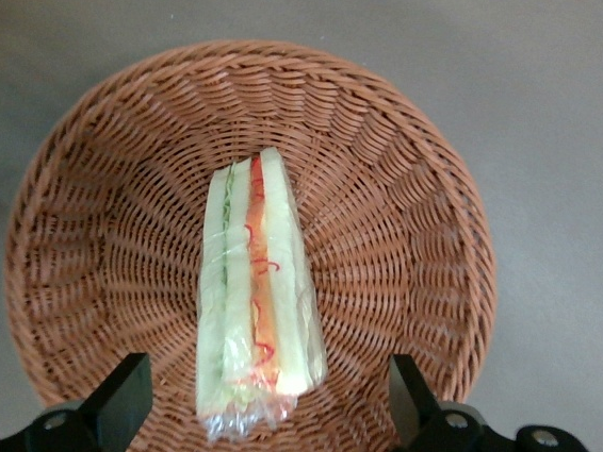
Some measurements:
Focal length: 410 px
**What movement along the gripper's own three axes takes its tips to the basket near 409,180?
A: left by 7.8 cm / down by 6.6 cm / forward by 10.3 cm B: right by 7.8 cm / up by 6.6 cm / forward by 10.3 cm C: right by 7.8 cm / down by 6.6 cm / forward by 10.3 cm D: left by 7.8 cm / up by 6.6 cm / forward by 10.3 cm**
B: right by 7.8 cm / up by 6.6 cm / forward by 10.3 cm

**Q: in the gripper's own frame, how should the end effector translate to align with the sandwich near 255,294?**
left by 1.0 cm / up by 1.8 cm

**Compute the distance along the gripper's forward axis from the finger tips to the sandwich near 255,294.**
2.8 cm

